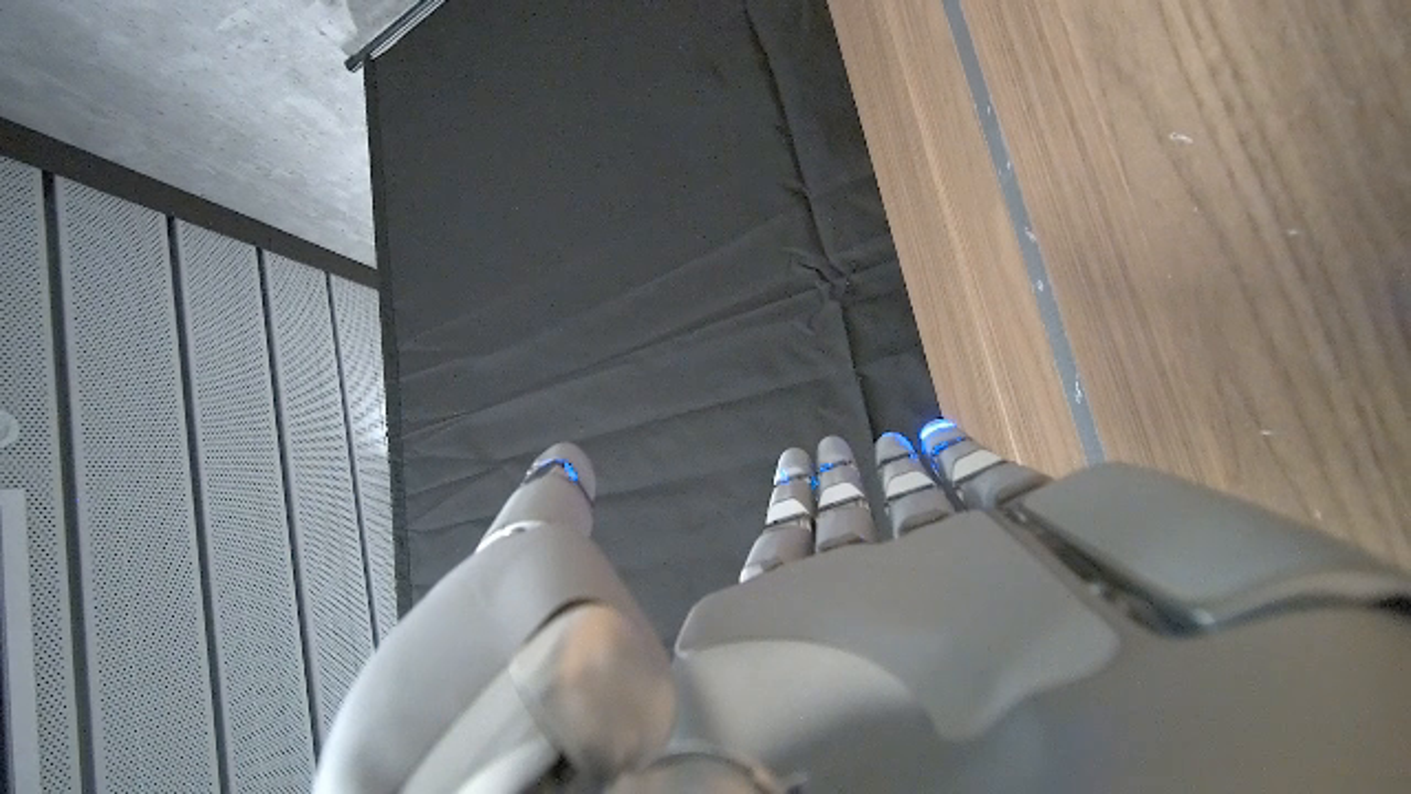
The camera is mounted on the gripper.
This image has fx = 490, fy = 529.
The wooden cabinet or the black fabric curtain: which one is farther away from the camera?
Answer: black fabric curtain
